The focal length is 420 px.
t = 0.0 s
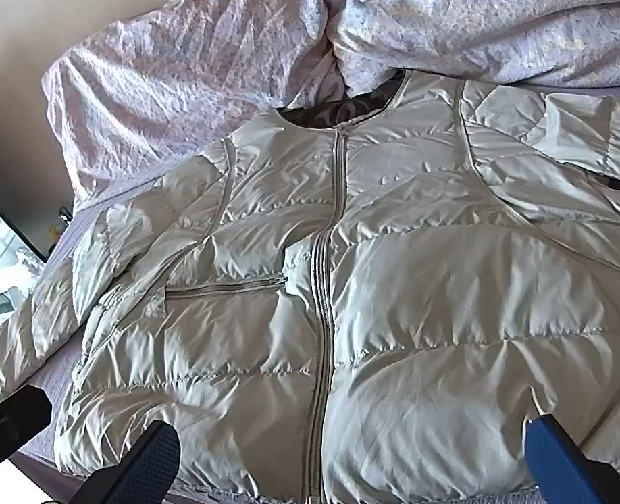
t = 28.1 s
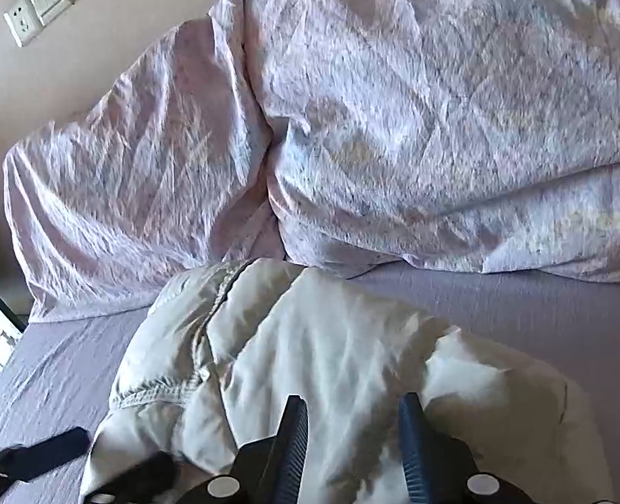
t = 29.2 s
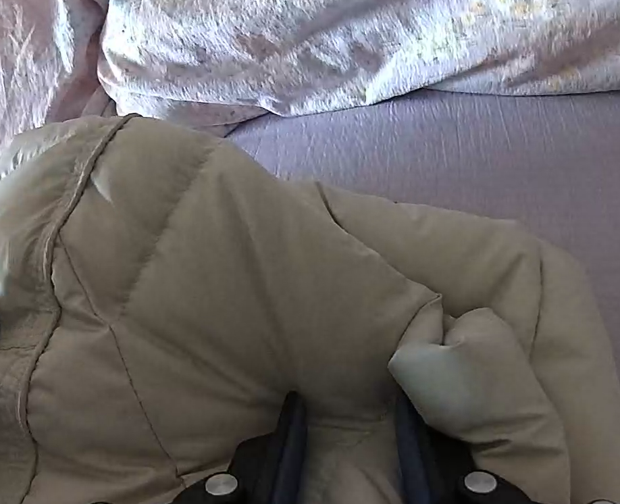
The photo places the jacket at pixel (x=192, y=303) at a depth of 111 mm.
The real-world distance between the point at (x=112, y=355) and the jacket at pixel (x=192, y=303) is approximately 27 mm.
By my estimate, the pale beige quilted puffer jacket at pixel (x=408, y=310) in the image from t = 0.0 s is 275 mm from the camera.
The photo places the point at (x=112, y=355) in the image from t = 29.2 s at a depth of 103 mm.
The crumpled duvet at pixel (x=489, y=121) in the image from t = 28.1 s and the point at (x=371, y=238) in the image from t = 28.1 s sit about 161 mm from each other.
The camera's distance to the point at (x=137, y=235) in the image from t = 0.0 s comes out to 499 mm.
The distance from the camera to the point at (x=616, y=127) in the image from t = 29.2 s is 212 mm.
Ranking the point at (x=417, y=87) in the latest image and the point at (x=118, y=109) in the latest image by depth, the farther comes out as the point at (x=118, y=109) in the latest image.
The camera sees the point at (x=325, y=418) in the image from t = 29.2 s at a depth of 115 mm.
